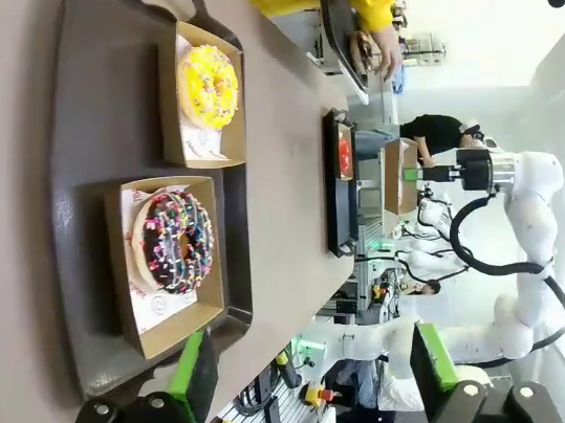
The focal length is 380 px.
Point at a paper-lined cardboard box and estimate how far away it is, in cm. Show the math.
Position in the image: (400, 151)
Edge pixels: (400, 139), (400, 214)
Size in the image = 214 - 139 = 75 px
Actual size ≈ 13.5 cm
Distance = focal length * actual size / size in the image = 380 * 13.5 / 75 = 68.4 cm
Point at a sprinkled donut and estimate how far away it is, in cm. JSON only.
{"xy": [172, 266], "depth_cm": 30.2}
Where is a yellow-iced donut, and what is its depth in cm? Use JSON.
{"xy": [208, 78], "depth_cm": 35.8}
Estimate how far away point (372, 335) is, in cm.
113.3
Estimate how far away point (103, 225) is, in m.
0.281
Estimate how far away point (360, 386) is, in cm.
307.2
